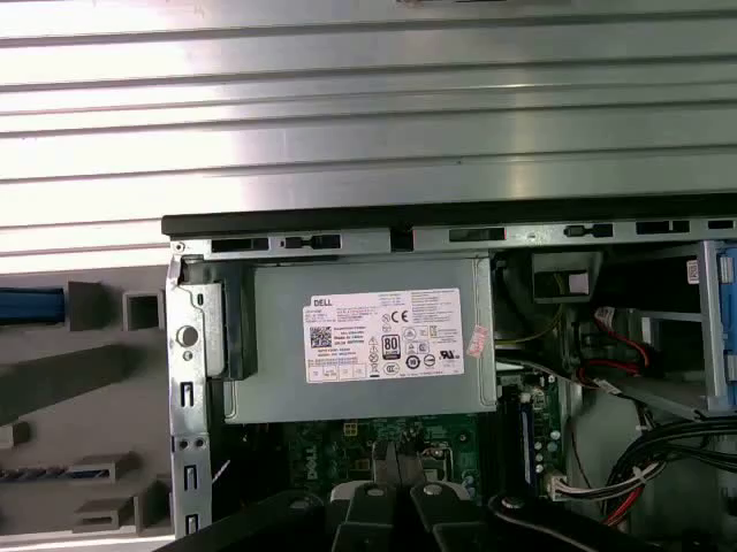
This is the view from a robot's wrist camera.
### Range to the point at [706, 477]?
38.0 cm

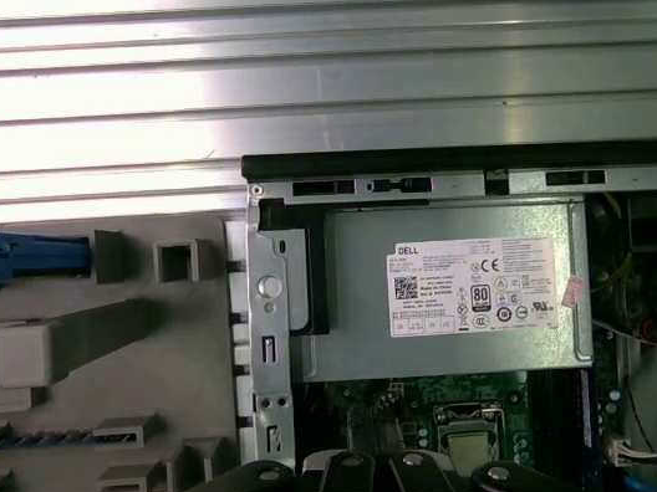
### Range to the point at [234, 57]?
38.3 cm

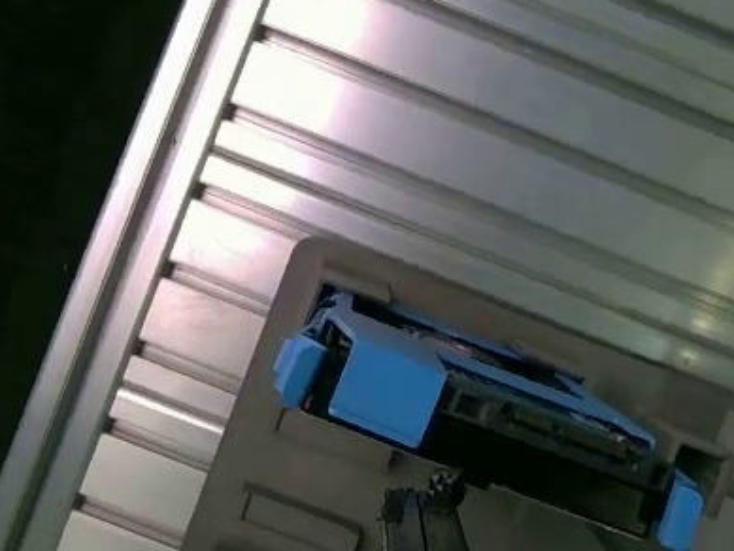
### Range to the point at [434, 176]?
35.1 cm

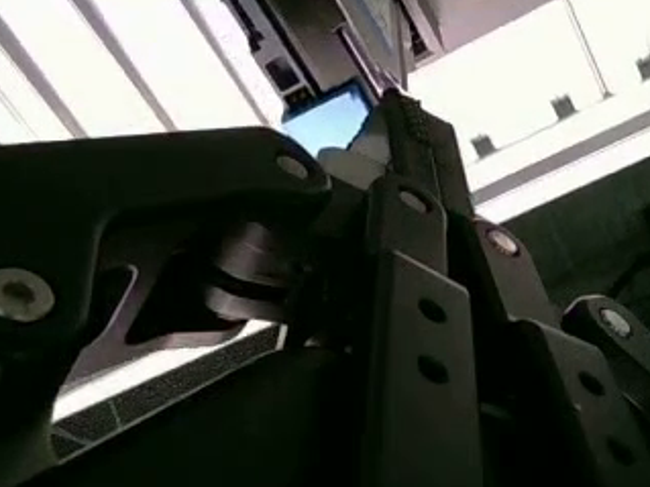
### Range to the point at [306, 56]?
18.8 cm

